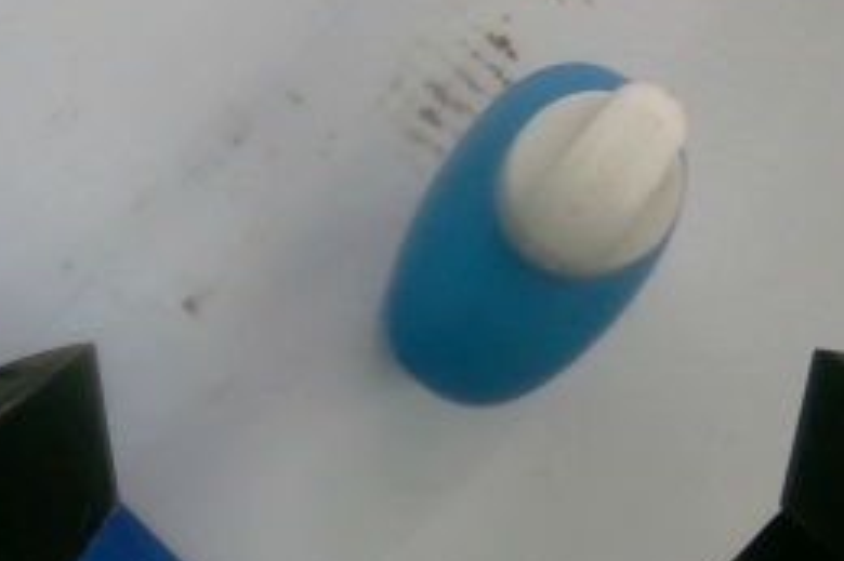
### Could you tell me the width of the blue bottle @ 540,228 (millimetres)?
48 mm

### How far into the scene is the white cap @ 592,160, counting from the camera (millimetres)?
122 mm

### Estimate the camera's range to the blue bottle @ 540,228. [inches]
5.1 in

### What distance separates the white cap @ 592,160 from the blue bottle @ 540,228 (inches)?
0.6 in

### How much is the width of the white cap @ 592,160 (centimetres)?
3.2 cm

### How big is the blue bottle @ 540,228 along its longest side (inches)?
3.1 in

